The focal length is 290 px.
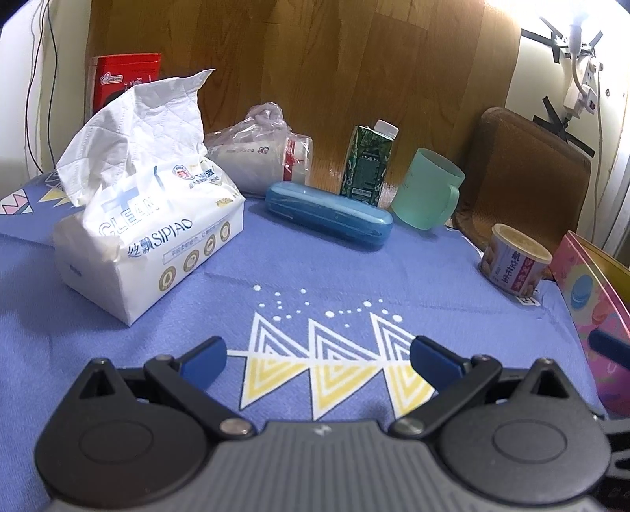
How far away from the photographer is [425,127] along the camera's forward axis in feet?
1.380

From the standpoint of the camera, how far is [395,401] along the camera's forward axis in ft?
0.496

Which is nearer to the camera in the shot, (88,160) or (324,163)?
(88,160)

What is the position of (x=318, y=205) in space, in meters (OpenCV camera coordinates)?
(-0.004, -0.067, 0.301)

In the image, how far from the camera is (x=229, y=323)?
175mm

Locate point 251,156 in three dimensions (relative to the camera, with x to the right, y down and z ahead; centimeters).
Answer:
(-8.8, -14.2, 33.7)

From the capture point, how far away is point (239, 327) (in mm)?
175

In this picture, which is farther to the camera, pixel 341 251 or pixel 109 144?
pixel 341 251

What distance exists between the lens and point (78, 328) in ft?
0.437

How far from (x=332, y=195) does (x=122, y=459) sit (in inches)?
12.28

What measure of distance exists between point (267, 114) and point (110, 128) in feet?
0.940

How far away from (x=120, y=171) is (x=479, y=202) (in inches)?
20.07

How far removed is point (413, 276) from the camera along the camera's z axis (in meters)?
0.269

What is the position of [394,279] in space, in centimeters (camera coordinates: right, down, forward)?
(6.5, 0.8, 25.9)

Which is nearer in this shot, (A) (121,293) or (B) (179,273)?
(A) (121,293)

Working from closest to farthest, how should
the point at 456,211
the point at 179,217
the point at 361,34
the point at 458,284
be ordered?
the point at 179,217 < the point at 458,284 < the point at 361,34 < the point at 456,211

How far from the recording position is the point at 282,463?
0.148 ft

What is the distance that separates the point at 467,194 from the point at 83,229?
521 millimetres

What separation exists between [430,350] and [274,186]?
0.257 metres

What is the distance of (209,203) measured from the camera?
0.203 metres

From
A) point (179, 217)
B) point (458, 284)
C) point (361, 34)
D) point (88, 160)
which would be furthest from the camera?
point (361, 34)

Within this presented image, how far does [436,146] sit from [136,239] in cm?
46.4

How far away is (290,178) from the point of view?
1.135 feet
